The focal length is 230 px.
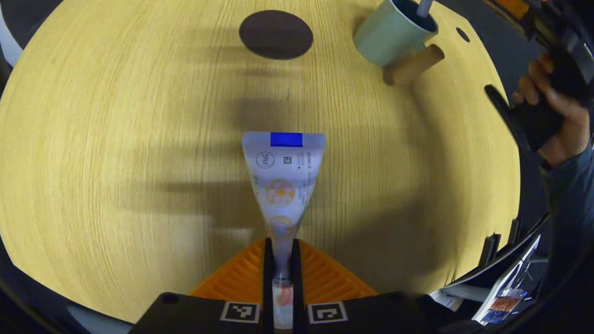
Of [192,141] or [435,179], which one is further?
[435,179]

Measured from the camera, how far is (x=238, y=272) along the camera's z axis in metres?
0.103

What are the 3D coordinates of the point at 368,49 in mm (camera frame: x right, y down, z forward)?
(84, -147, 211)

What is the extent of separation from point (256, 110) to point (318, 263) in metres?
0.143

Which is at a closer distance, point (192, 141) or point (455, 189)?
point (192, 141)

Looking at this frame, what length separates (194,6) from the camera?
176mm

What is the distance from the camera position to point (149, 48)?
6.30 inches

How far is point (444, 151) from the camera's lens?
23.9cm

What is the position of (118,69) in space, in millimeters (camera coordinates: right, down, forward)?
(-178, -106, 150)

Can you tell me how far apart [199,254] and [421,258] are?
0.231 m

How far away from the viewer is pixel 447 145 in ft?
0.795

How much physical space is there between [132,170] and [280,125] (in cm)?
13.5

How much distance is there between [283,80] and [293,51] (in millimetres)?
43

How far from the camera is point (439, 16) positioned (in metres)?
0.330

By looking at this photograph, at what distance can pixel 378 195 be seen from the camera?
20.5 cm

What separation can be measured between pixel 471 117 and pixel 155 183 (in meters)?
0.419

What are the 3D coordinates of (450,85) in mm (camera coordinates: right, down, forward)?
(239, -133, 264)

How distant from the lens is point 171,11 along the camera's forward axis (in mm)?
168

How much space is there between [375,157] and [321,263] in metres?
0.134

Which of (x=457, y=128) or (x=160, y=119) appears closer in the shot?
(x=160, y=119)

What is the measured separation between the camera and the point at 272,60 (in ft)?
0.632
